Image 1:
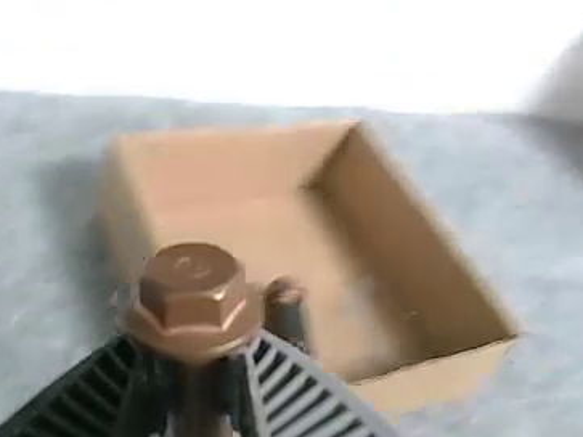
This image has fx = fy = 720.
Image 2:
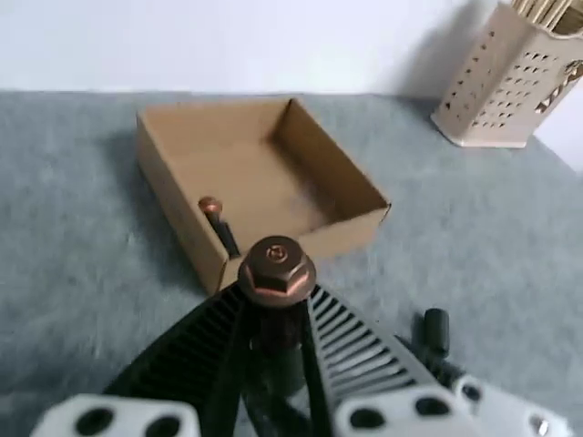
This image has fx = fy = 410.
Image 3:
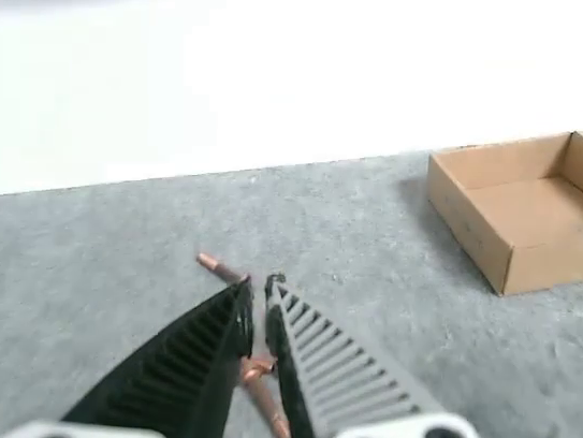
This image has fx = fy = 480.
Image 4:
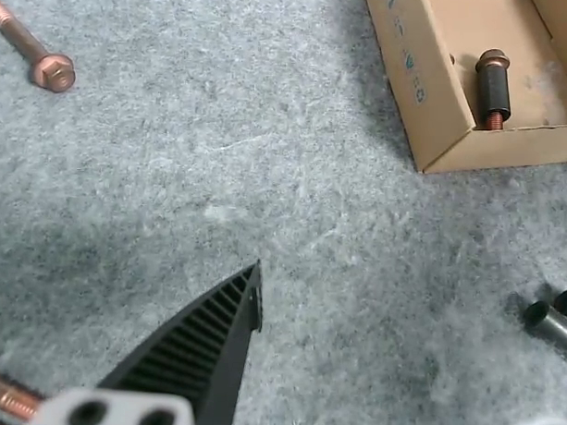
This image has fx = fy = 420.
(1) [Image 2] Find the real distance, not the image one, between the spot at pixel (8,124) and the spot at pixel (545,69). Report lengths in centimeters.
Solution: 55
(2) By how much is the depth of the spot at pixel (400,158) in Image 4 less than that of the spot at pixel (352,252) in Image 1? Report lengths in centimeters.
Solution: 17
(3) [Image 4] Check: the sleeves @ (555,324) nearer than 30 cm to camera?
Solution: Yes.
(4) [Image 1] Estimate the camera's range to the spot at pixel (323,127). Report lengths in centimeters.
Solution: 41
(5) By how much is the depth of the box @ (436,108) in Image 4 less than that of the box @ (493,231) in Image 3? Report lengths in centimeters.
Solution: 15
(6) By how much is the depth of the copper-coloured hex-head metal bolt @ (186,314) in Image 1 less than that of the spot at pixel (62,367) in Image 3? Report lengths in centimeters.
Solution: 26
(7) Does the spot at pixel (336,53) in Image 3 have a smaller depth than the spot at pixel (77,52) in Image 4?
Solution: No.
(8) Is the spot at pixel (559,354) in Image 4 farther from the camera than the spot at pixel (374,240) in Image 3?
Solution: No.
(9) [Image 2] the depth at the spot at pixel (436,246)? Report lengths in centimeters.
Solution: 39
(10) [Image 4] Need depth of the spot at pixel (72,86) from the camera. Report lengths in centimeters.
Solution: 22
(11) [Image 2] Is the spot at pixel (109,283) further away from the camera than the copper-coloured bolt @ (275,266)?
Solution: Yes.
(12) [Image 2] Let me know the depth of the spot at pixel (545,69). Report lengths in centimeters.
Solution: 48
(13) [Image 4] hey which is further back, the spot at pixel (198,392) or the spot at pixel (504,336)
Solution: spot at pixel (504,336)
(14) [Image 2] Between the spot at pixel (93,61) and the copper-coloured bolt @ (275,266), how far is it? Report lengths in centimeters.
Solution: 36
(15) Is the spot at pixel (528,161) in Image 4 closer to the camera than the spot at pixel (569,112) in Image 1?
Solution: Yes.
